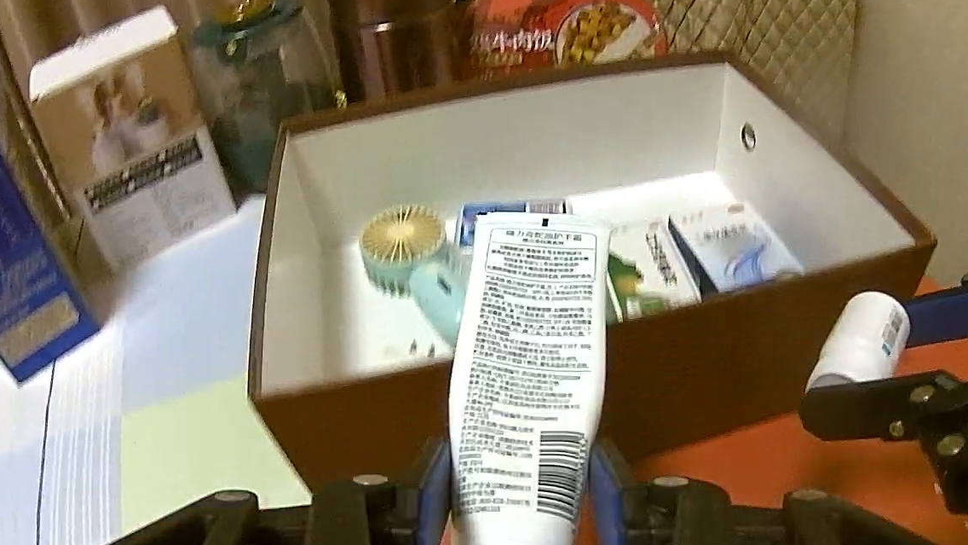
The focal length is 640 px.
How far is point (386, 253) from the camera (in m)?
0.422
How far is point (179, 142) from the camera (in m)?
0.457
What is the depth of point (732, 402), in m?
0.322
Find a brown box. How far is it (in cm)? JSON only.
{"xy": [671, 132], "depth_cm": 48.5}
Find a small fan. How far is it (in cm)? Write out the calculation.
Location: (406, 235)
Edges: (370, 278), (428, 210)
Apparent span = sqrt((428 - 370)^2 + (278 - 210)^2) = 89 px
Actual span ≈ 6.5 cm
Depth = focal length * actual span / apparent span = 640 * 6.5 / 89 = 46.7 cm
